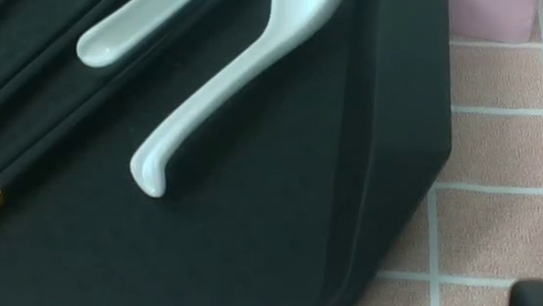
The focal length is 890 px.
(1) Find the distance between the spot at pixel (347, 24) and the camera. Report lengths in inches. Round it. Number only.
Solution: 16
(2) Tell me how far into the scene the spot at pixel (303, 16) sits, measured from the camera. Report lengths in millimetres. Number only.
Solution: 384
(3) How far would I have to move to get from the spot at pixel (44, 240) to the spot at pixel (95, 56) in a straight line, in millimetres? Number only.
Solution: 94
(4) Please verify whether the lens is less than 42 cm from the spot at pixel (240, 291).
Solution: Yes
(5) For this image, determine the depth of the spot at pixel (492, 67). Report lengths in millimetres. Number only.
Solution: 406
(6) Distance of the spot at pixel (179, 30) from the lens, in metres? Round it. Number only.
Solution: 0.42
